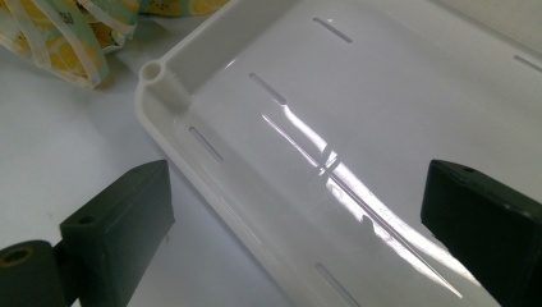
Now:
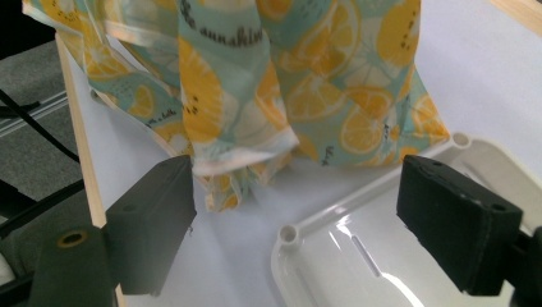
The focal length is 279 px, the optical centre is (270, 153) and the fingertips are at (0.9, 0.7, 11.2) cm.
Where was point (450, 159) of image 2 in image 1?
out of view
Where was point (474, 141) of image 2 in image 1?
out of view
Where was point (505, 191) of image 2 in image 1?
out of view
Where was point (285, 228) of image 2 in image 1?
[148, 67]
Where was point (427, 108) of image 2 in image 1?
out of view
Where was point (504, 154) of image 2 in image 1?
out of view
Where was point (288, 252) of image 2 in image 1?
[174, 109]
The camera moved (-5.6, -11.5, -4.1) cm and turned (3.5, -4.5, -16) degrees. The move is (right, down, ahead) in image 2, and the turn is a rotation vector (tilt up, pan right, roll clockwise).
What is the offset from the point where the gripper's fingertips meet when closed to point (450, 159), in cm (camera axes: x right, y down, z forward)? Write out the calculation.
Same point in image 1: out of view, so can't triangulate
Depth ≈ 24.0 cm
Right of the camera = (x − centre x) × depth / focal length = (450 − 270) × 24.0 / 279 = 15.5 cm
Down from the camera = (y − centre y) × depth / focal length = (159 − 153) × 24.0 / 279 = 0.5 cm
From the fingertips = (right, down, depth) − fingertips = (15.5, 0.5, 24.0) − (0.9, 0.7, 11.2) = (14.6, -0.2, 12.8) cm
Would the fingertips close on that exact spot? no
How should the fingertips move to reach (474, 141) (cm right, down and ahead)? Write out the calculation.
Same point in image 1: out of view, so can't triangulate
Depth ≈ 22.6 cm
Right of the camera ≈ 16.7 cm
Down from the camera ≈ -1.0 cm
From the fingertips = (right, down, depth) − fingertips = (16.7, -1.0, 22.6) − (0.9, 0.7, 11.2) = (15.8, -1.7, 11.4) cm
Would the fingertips close on that exact spot? no
